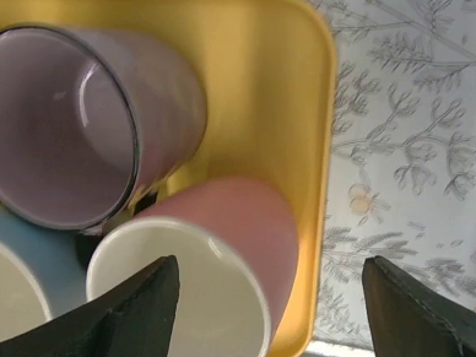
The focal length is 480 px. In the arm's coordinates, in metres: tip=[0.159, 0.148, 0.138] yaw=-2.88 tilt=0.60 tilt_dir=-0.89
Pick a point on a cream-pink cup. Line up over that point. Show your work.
Cream-pink cup: pixel (228, 232)
Where the gripper would land: (336, 167)
Offset right in the image ≈ -0.026 m
Offset up in the image ≈ -0.004 m
Image right, in the arm's axes = (cos(yaw), sin(yaw)) = (cos(-2.88), sin(-2.88)) = (-0.966, -0.259)
Image up, in the arm's axes = (-sin(yaw), cos(yaw)) = (0.259, -0.966)
Move = offset right × image right + offset up × image up = -0.026 × (-0.966, -0.259) + (-0.004) × (0.259, -0.966) = (0.024, 0.011) m
New position = tip + move = (0.159, 0.148) + (0.024, 0.011) = (0.183, 0.159) m
Length of the move = √(0.024² + 0.011²) = 0.026 m
Lined up already (within 0.02 m)? 0.026 ≥ 0.02, so no
